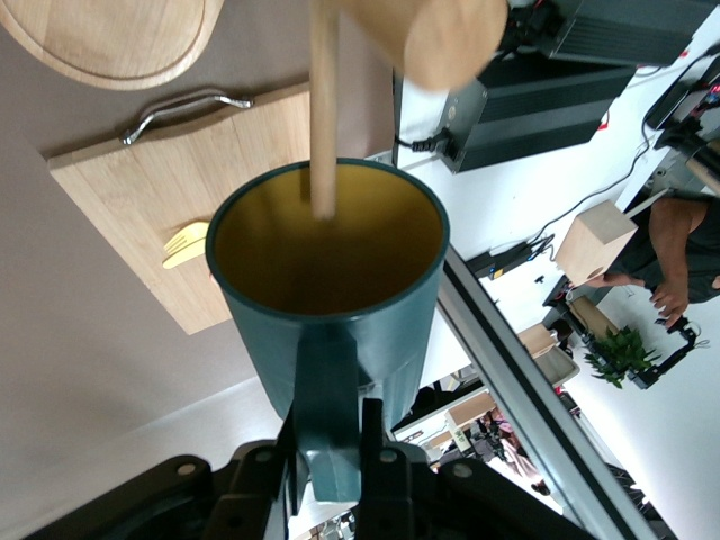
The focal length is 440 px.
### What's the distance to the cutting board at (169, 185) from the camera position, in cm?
41.3 centimetres

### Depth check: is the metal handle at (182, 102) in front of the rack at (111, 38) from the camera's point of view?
no

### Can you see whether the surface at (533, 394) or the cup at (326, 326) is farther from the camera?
the surface at (533, 394)

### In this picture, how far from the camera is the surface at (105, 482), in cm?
94.6 centimetres

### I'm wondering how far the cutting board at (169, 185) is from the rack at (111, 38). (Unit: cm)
13.5 centimetres

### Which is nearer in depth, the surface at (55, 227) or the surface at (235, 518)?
the surface at (235, 518)

